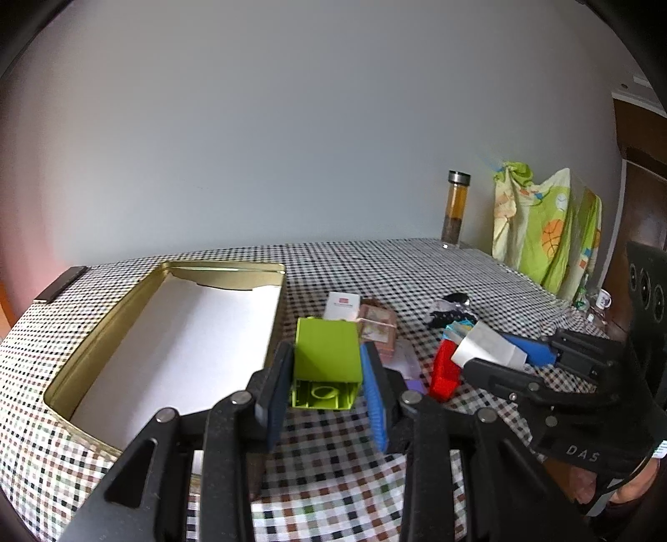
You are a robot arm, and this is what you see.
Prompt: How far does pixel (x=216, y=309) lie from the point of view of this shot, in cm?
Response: 31.1 centimeters.

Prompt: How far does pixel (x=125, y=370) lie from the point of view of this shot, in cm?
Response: 19.2 centimeters.

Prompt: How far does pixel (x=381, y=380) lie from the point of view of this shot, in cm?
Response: 8.8 centimeters.

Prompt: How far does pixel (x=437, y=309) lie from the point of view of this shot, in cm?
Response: 30.7 centimeters.

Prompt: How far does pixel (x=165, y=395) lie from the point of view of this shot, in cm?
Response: 18.2 centimeters.

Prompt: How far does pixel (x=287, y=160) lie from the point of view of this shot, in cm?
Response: 49.3 centimeters.

